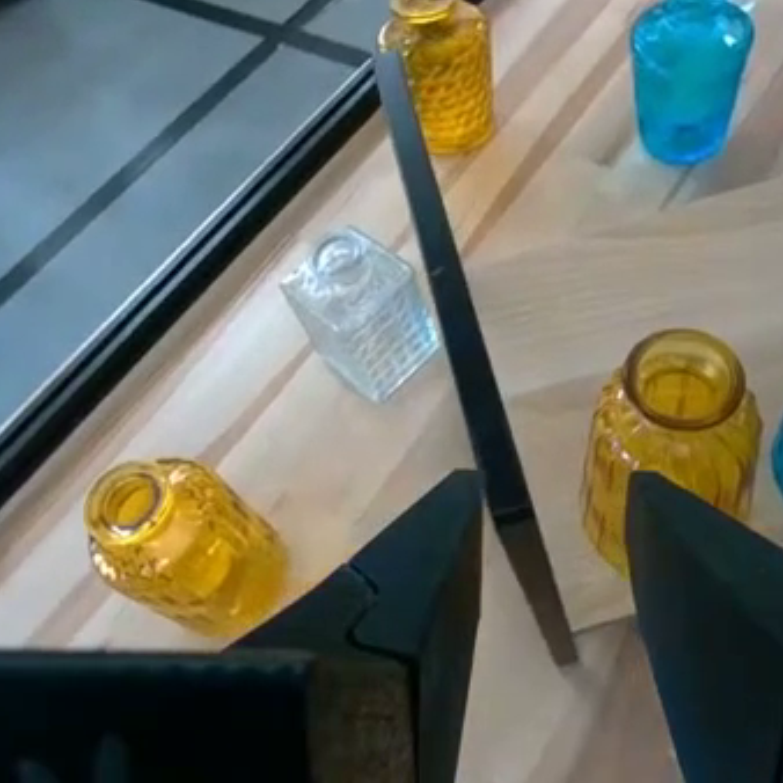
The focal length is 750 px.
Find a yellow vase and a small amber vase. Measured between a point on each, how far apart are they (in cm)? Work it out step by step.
Yellow vase: pixel (436, 33), depth ≈ 44.8 cm
Small amber vase: pixel (679, 427), depth ≈ 21.7 cm
Difference in the image plane ≈ 23.7 cm
Depth difference = 44.8 - 21.7 = 23.1 cm
Total distance = √(difference in the image plane² + depth difference²) = √(23.7² + 23.1²) = 33.1 cm
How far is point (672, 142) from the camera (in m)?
0.47
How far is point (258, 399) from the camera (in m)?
0.43
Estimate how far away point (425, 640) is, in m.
0.06
